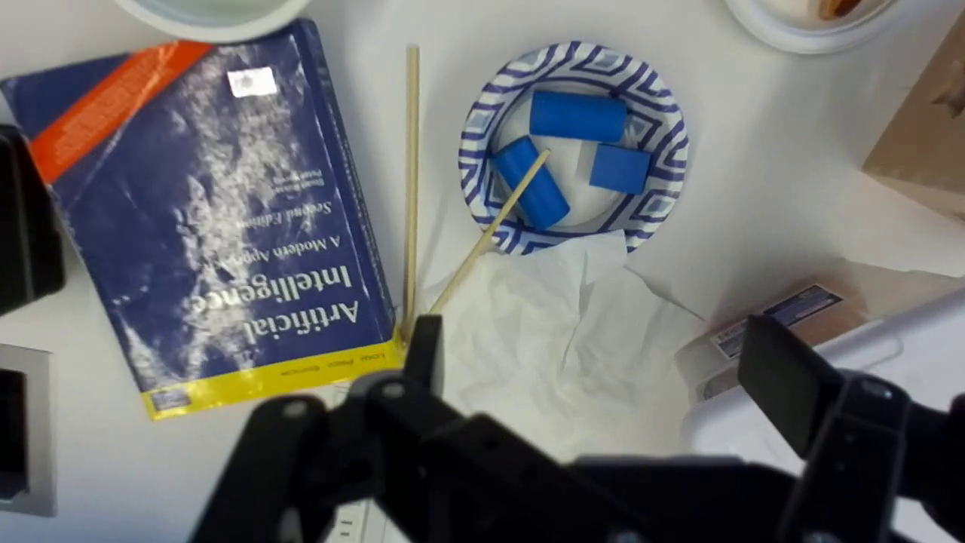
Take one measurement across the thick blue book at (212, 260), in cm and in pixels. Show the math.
True size ≈ 23.6 cm
Opposite edges: (156, 47), (250, 400)
Size in the image = √((250 − 156)² + (400 − 47)²) = 365 px
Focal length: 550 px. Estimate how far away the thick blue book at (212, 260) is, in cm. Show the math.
Depth = focal length × true size / size in the image = 550 × 23.6 / 365 = 35.6 cm
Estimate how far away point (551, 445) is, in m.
0.480
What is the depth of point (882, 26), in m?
0.375
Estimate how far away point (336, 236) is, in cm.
36.6
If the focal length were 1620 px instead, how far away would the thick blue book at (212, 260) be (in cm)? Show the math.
Depth = focal length × true size / size in the image = 1620 × 23.6 / 365 = 104.7 cm
